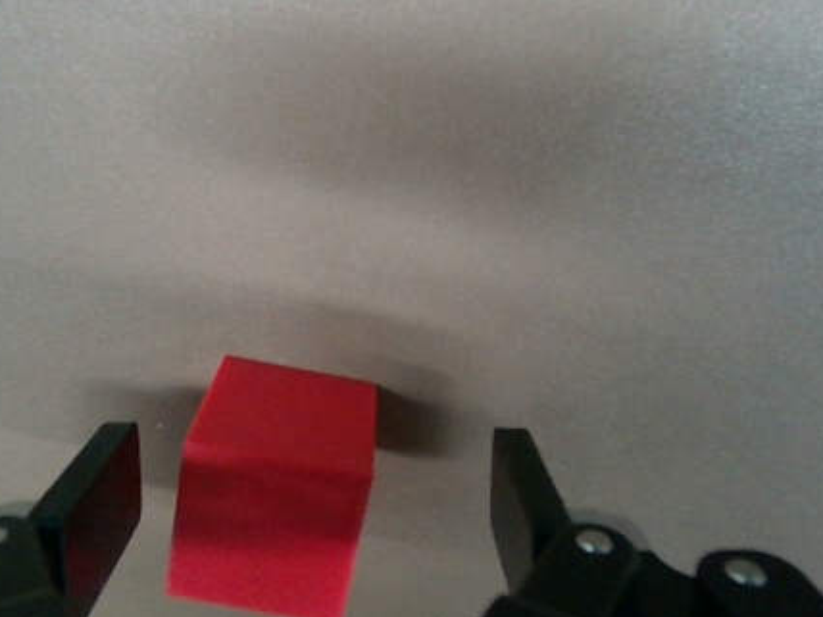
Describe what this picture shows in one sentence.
A red cube rests on a plain greyish-beige surface between the two black jaws of a gripper.
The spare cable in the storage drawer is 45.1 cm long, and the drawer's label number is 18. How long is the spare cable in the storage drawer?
The spare cable is 45.1 cm long.
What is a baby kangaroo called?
A joey
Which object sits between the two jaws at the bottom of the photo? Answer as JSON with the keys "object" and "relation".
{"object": "red cube", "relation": "between the two jaws"}
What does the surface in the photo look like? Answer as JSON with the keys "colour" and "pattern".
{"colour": "greyish beige", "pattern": "plain"}
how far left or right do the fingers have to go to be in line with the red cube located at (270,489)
Measured left/right from the fingertips, the red cube located at (270,489) sits 0.6cm to the left.
